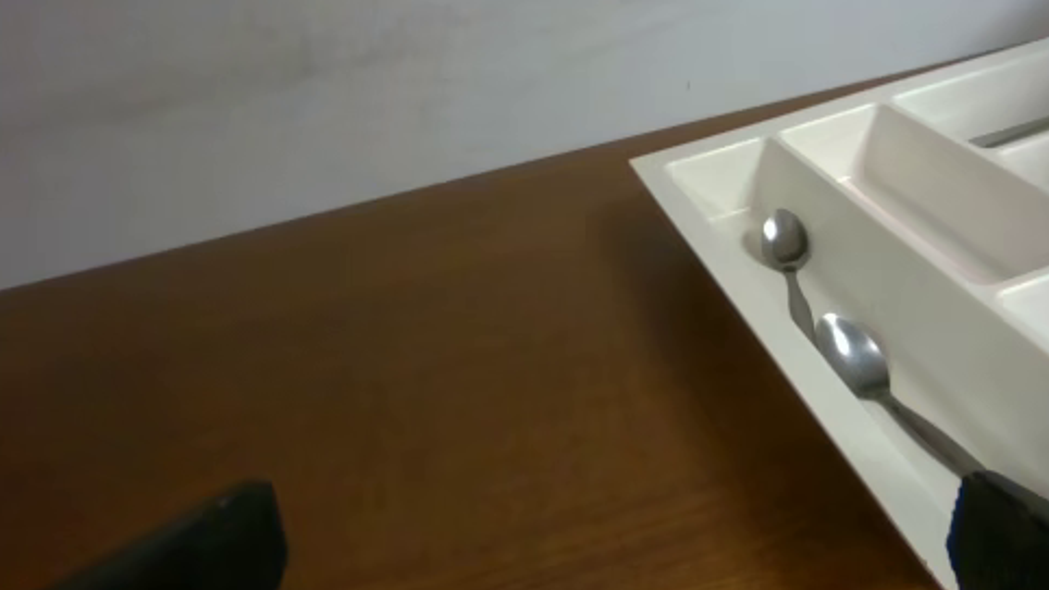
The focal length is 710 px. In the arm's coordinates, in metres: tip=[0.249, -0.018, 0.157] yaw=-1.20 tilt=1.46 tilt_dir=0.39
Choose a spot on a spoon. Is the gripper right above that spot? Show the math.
Spoon: at (849, 349)
Going straight down, the gripper lands: below the image
Offset right in the image: about 0.080 m
Offset up in the image: about 0.193 m
Image right, in the arm's axes = (cos(yaw), sin(yaw)) = (cos(-1.20), sin(-1.20)) = (0.362, -0.932)
Image up, in the arm's axes = (-sin(yaw), cos(yaw)) = (0.932, 0.362)
Move = offset right * image right + offset up * image up = 0.080 * (0.362, -0.932) + 0.193 * (0.932, 0.362) = (0.209, -0.005) m
Goal = tip + move = (0.249, -0.018) + (0.209, -0.005) = (0.458, -0.023) m
Distance to move = sqrt(0.209^2 + (-0.005)^2) = 0.209 m
Lined up (within 0.02 m)? 0.209 >= 0.02, so no
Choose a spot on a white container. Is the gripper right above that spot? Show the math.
White container: at (971, 242)
Going straight down, the gripper lands: below the image
Offset right in the image: about 0.172 m
Offset up in the image: about 0.283 m
Image right, in the arm's axes = (cos(yaw), sin(yaw)) = (cos(-1.20), sin(-1.20)) = (0.362, -0.932)
Image up, in the arm's axes = (-sin(yaw), cos(yaw)) = (0.932, 0.362)
Move = offset right * image right + offset up * image up = 0.172 * (0.362, -0.932) + 0.283 * (0.932, 0.362) = (0.326, -0.058) m
Goal = tip + move = (0.249, -0.018) + (0.326, -0.058) = (0.575, -0.076) m
Distance to move = sqrt(0.326^2 + (-0.058)^2) = 0.331 m
Lined up (within 0.02 m)? 0.331 >= 0.02, so no
